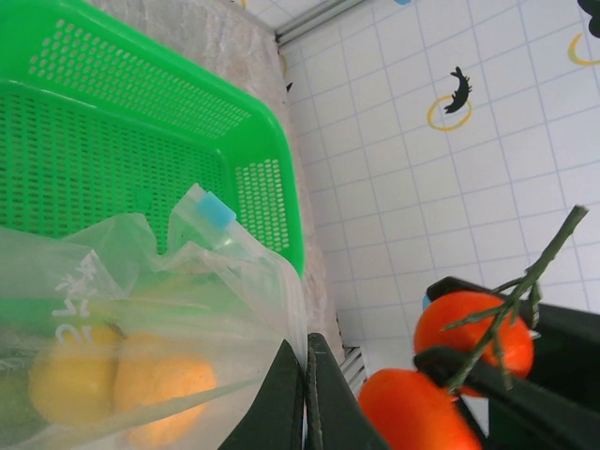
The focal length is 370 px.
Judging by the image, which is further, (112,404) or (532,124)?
(532,124)

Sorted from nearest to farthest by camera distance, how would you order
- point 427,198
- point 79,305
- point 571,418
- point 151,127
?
point 571,418 → point 79,305 → point 151,127 → point 427,198

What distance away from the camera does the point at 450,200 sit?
2.331 ft

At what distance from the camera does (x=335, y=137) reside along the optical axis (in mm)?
817

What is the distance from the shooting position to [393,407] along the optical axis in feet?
0.448

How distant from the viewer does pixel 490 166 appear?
26.41 inches

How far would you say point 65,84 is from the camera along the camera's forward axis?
35.5cm

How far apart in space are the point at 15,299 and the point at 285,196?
33.7 centimetres

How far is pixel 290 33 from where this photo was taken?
82.3 centimetres

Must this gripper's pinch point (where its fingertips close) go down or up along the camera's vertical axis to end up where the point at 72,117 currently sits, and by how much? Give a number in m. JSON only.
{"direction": "up", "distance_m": 0.143}

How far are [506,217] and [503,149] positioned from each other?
12.4 cm

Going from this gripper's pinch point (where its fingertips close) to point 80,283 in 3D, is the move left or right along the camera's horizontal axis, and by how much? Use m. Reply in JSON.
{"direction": "left", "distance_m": 0.183}

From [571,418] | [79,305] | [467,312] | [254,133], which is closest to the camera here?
[571,418]

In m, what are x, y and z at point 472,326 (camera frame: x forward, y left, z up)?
(0.143, -0.068, -0.039)

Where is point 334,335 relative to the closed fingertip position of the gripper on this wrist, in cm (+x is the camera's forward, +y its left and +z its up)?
(65.0, -7.0, -18.7)

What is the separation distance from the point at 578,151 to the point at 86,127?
722 millimetres

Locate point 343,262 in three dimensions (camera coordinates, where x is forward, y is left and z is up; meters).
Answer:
(0.832, -0.101, -0.082)

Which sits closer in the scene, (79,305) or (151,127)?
(79,305)

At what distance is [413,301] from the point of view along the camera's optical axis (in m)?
0.762

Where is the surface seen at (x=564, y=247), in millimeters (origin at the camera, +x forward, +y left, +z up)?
(624, -457, -36)

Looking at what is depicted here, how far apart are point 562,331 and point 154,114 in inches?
17.32

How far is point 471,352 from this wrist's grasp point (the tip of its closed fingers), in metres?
0.076

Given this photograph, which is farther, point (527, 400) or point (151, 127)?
point (151, 127)

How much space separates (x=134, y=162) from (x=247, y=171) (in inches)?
7.22

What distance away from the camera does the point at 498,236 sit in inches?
26.55

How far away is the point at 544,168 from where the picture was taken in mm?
629

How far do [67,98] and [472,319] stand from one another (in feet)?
1.347
